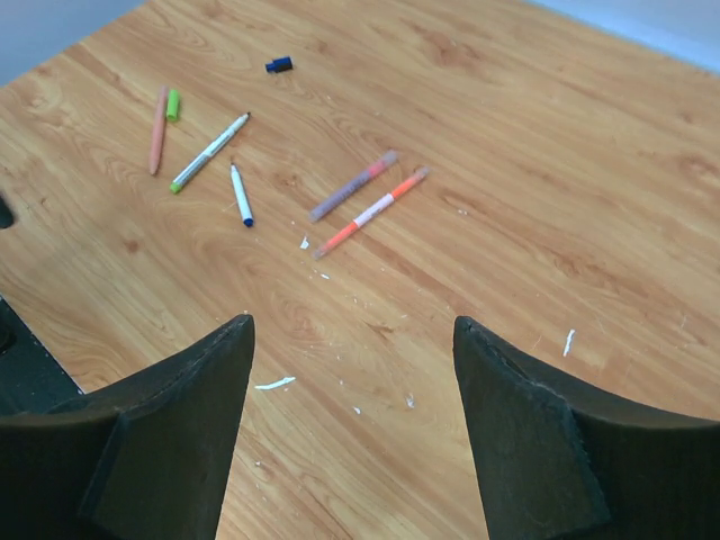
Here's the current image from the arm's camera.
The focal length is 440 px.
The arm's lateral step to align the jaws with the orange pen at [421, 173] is 3 inches right.
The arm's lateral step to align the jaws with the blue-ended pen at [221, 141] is 6 inches left.
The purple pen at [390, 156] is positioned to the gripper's right.
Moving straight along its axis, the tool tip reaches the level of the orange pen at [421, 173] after 11 inches.
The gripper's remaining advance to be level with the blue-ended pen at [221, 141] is 14 inches.
